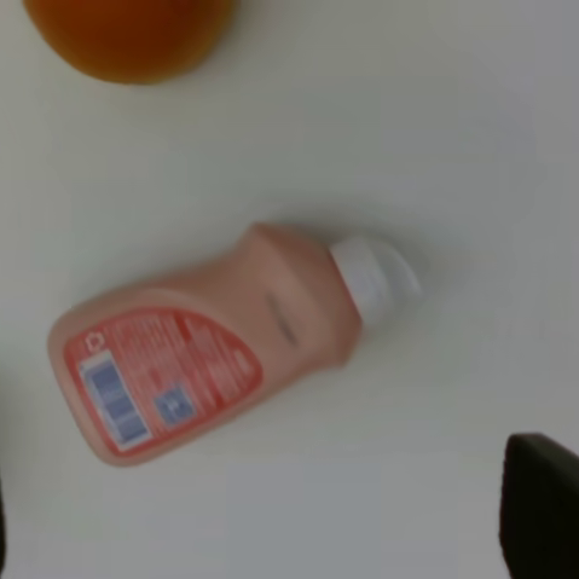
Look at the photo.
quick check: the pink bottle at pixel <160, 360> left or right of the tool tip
left
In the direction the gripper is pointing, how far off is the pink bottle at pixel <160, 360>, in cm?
about 11 centimetres
